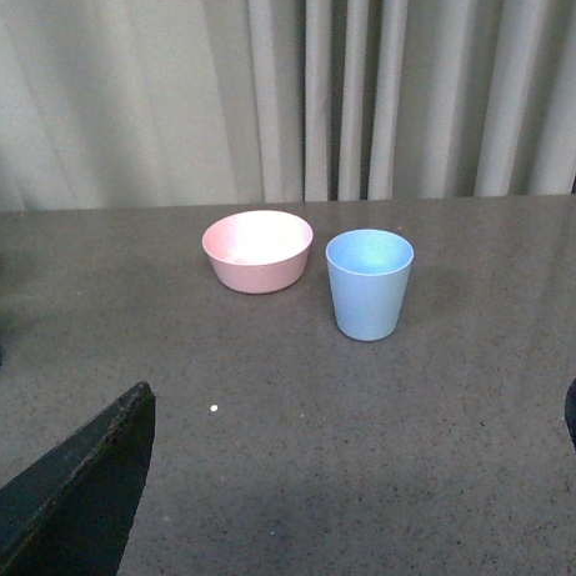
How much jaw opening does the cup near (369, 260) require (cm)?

6.6

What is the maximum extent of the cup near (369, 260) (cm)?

10.2

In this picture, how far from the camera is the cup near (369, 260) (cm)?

47.0

